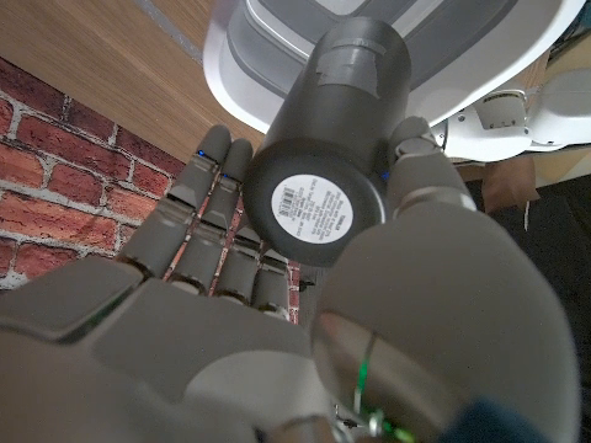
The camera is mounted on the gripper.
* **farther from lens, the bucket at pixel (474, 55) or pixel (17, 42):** Pixel (17, 42).
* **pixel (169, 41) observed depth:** 0.41 m.
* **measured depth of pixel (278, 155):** 0.10 m.
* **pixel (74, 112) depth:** 0.50 m.
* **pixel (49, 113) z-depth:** 0.46 m.
